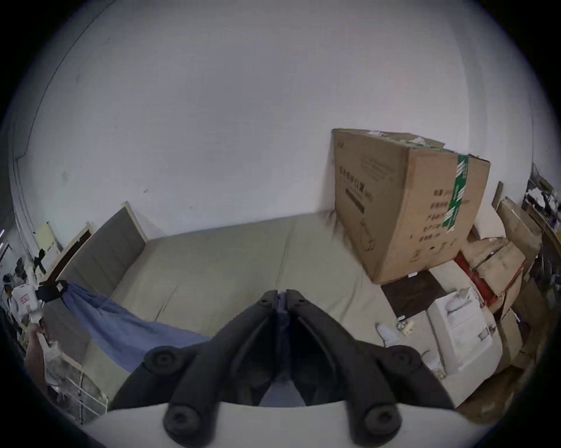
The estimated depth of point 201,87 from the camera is 61.0 centimeters.
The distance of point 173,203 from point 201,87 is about 75.4 centimeters.
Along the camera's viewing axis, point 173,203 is 97.9 centimeters out.
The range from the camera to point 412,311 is 40.5 centimeters.
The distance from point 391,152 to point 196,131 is 91.6 centimeters.
